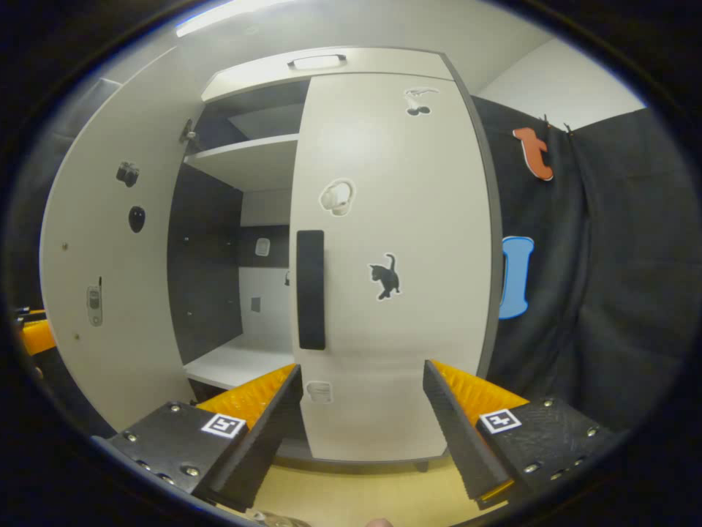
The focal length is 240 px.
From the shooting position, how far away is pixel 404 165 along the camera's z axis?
0.264 meters

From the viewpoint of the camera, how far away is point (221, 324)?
1.577 feet

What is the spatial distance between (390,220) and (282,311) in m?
0.426

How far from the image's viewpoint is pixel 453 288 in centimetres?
26.0

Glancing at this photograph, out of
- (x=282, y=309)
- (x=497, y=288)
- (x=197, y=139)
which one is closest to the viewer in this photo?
(x=497, y=288)

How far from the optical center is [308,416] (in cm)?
27.4

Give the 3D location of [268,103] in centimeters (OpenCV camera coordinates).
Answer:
(-18.2, -39.5, 37.1)

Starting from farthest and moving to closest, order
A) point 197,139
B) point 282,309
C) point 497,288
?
point 282,309 > point 197,139 > point 497,288

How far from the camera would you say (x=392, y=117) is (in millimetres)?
265

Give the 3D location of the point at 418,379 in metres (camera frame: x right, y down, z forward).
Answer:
(0.088, 0.172, 0.264)

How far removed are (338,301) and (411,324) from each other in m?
0.092

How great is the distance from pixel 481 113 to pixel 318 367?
99.3cm

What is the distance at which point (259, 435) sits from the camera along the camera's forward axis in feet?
0.210

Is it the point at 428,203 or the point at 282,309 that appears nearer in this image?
the point at 428,203

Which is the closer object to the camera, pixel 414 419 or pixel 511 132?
pixel 414 419

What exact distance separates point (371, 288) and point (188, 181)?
41.5 centimetres

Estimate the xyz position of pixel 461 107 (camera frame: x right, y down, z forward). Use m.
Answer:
(0.170, -0.279, 0.257)

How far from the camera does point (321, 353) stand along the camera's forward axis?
0.271 metres

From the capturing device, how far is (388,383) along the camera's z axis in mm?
267

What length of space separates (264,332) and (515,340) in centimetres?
82.8

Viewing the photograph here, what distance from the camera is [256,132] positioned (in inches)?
20.03

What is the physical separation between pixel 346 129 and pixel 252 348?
1.715 ft

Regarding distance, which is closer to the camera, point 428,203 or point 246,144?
point 428,203
